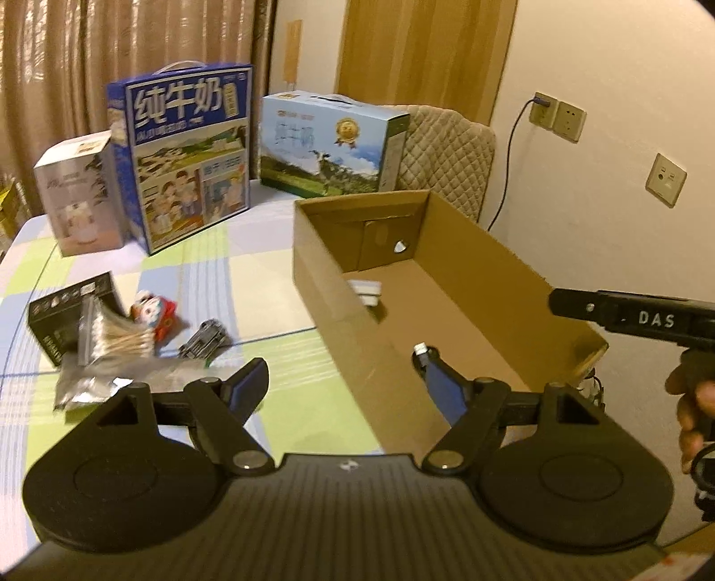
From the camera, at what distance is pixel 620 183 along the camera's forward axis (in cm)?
54.5

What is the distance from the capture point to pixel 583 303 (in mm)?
174

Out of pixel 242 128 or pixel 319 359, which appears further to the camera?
pixel 242 128

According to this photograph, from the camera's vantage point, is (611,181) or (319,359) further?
(611,181)

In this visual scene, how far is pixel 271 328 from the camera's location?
407 mm

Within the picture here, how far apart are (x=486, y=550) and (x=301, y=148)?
26.09 inches

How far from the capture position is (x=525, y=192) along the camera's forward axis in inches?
32.37

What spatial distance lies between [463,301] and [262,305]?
282 millimetres

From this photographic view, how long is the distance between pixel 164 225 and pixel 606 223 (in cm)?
91.7

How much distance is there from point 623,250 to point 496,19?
2.280ft

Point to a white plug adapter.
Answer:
(366, 291)

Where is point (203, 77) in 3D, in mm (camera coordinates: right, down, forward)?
(-213, -303, 389)

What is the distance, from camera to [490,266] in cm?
40.2

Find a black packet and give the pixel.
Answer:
(58,309)

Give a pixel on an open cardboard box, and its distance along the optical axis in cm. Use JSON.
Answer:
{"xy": [500, 277], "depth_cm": 39.1}

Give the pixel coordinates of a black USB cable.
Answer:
[419,351]

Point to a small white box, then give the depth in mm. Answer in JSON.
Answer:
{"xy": [76, 192], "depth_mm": 381}

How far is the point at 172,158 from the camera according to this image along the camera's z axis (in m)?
0.425

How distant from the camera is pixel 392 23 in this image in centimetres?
58.8

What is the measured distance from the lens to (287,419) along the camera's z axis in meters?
0.314

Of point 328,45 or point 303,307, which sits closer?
point 303,307

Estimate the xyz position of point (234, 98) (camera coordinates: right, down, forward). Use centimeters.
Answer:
(-18.3, -29.5, 45.5)

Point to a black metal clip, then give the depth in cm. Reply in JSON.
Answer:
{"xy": [206, 342], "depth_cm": 35.2}
